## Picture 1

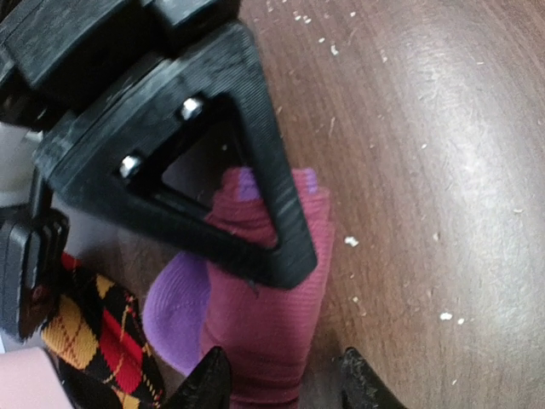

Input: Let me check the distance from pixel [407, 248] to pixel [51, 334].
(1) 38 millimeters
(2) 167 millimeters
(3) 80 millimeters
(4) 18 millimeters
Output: 2
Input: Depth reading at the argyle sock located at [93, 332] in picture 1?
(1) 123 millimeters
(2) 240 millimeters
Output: 1
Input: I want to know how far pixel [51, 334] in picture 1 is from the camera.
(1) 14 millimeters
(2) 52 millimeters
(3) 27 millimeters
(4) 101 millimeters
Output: 4
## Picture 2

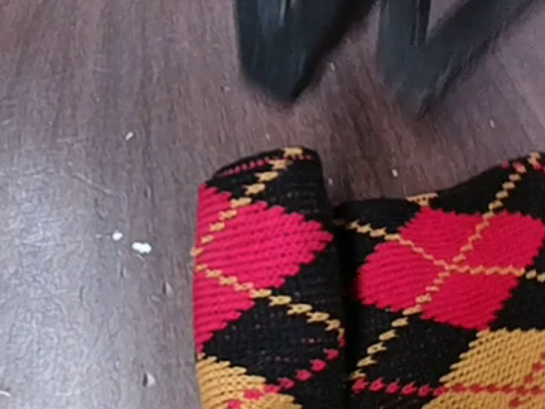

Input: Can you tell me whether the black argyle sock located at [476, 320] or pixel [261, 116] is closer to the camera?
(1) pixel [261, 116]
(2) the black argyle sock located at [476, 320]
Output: 2
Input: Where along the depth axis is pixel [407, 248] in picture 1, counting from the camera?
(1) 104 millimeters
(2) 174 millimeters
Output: 1
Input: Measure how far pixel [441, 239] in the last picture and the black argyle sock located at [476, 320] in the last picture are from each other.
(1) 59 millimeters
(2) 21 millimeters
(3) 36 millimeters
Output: 2
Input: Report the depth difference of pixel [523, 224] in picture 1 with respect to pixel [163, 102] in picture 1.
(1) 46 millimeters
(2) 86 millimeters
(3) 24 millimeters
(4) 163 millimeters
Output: 3
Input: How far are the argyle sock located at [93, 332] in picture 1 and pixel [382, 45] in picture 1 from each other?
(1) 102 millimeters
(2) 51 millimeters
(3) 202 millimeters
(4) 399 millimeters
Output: 3
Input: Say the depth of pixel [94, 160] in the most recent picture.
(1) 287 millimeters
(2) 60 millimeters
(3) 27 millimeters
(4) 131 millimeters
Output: 4
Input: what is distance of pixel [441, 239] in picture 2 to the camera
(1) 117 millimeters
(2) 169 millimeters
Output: 1
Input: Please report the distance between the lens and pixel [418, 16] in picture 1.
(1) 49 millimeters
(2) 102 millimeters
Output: 2
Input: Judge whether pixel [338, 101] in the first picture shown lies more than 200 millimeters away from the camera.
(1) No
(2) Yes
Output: 1
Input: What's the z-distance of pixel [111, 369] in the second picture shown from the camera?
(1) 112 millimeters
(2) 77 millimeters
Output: 1
